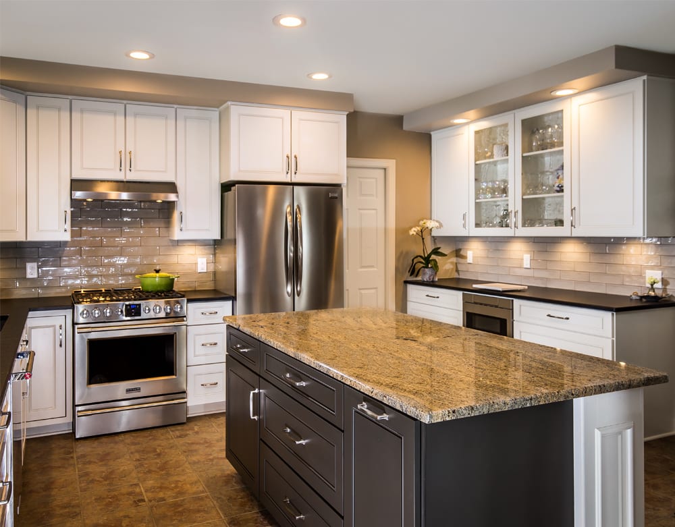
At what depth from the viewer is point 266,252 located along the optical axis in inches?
180

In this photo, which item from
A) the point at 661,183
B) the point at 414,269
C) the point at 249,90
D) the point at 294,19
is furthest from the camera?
the point at 414,269

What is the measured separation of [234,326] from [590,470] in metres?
1.86

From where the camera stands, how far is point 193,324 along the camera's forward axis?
445cm

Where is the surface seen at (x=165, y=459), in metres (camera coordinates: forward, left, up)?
(3.68, 1.08, -1.23)

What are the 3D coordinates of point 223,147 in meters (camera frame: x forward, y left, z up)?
(4.66, 0.91, 0.92)

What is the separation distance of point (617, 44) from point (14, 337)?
376 cm

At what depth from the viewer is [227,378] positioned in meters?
3.36

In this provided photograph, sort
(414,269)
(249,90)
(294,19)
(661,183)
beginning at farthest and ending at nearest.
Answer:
(414,269) > (249,90) > (661,183) > (294,19)

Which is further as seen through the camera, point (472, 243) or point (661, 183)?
point (472, 243)

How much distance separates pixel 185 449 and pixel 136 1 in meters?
2.70

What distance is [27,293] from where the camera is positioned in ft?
14.5

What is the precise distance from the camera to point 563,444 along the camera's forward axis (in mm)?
1915

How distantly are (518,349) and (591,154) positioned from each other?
7.37ft

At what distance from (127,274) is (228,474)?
80.8 inches

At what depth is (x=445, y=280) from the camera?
5730mm

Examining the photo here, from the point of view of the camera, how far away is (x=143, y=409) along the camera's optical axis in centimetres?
425

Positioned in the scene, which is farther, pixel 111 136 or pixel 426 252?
pixel 426 252

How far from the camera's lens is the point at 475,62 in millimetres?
3943

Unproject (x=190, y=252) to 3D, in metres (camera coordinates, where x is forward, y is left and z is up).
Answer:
(5.00, 1.25, 0.09)

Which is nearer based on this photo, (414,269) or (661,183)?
(661,183)

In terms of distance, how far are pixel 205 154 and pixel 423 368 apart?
10.5 ft

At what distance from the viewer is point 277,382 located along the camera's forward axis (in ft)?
8.71
